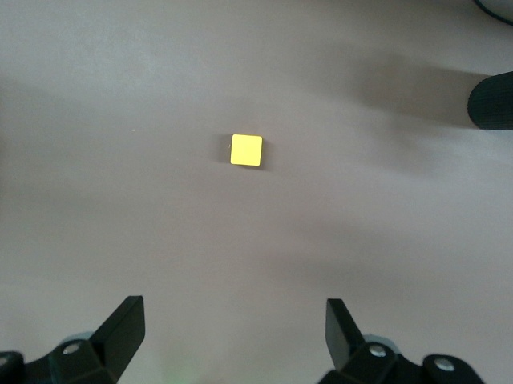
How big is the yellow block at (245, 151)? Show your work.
Real size ≈ 5.0 cm
Opposite edges: (245, 165), (247, 135)
Apparent size = √((247 − 245)² + (165 − 135)²) = 30 px
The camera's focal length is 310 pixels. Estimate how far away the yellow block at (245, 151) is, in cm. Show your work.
Distance from the camera = focal length × real size / apparent size = 310 × 5.0 / 30 = 51.7 cm
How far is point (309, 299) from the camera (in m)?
0.632
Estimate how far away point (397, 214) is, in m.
0.602
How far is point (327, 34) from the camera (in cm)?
53.5
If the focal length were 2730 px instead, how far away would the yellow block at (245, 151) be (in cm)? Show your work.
Distance from the camera = focal length × real size / apparent size = 2730 × 5.0 / 30 = 455.0 cm
